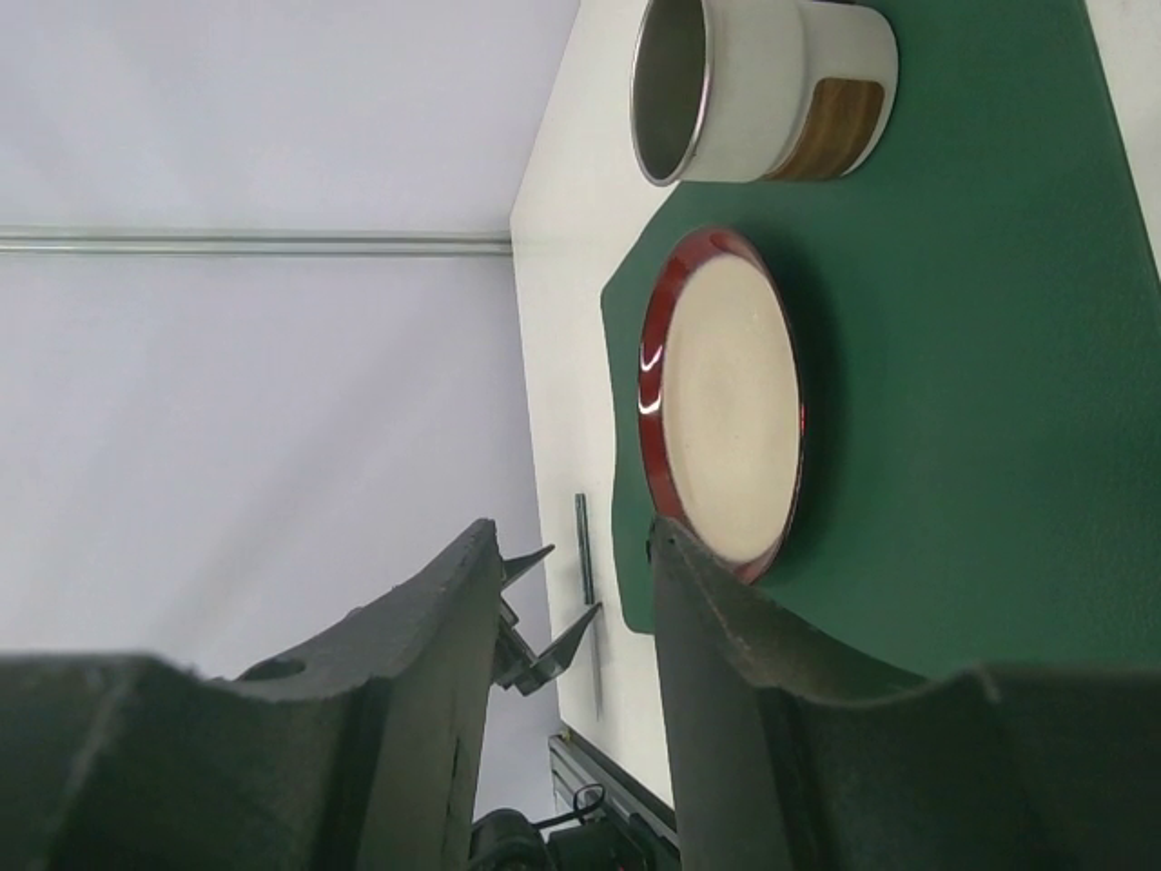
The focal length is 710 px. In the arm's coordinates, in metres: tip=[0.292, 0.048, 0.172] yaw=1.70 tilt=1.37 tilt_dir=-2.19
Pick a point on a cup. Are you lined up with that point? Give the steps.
Cup: pixel (751, 89)
Spot straight below the gripper: (1140, 483)
Offset right in the image ≈ -0.098 m
Offset up in the image ≈ 0.125 m
Image right, in the arm's axes = (cos(yaw), sin(yaw)) = (cos(1.70), sin(1.70)) = (-0.129, 0.992)
Image up, in the arm's axes = (-sin(yaw), cos(yaw)) = (-0.992, -0.129)
Move = offset right × image right + offset up × image up = -0.098 × (-0.129, 0.992) + 0.125 × (-0.992, -0.129) = (-0.111, -0.113) m
Target = tip + move = (0.292, 0.048) + (-0.111, -0.113) = (0.181, -0.065) m
Distance to move = √((-0.111)² + (-0.113)²) = 0.158 m
Lined up (within 0.02 m)? 0.158 ≥ 0.02, so no
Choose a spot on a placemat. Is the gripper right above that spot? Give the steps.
Placemat: pixel (969, 280)
Spot straight below the gripper: (1140, 483)
Offset right in the image ≈ -0.064 m
Offset up in the image ≈ 0.059 m
Image right, in the arm's axes = (cos(yaw), sin(yaw)) = (cos(1.70), sin(1.70)) = (-0.129, 0.992)
Image up, in the arm's axes = (-sin(yaw), cos(yaw)) = (-0.992, -0.129)
Move = offset right × image right + offset up × image up = -0.064 × (-0.129, 0.992) + 0.059 × (-0.992, -0.129) = (-0.050, -0.071) m
Target = tip + move = (0.292, 0.048) + (-0.050, -0.071) = (0.242, -0.023) m
Distance to move = √((-0.050)² + (-0.071)²) = 0.087 m
Lined up (within 0.02 m)? 0.087 ≥ 0.02, so no
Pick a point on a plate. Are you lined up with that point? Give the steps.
Plate: pixel (719, 398)
Spot straight below the gripper: (1140, 483)
Offset right in the image ≈ -0.229 m
Offset up in the image ≈ 0.004 m
Image right, in the arm's axes = (cos(yaw), sin(yaw)) = (cos(1.70), sin(1.70)) = (-0.129, 0.992)
Image up, in the arm's axes = (-sin(yaw), cos(yaw)) = (-0.992, -0.129)
Move = offset right × image right + offset up × image up = -0.229 × (-0.129, 0.992) + 0.004 × (-0.992, -0.129) = (0.026, -0.228) m
Target = tip + move = (0.292, 0.048) + (0.026, -0.228) = (0.318, -0.180) m
Distance to move = √(0.026² + (-0.228)²) = 0.229 m
Lined up (within 0.02 m)? 0.229 ≥ 0.02, so no
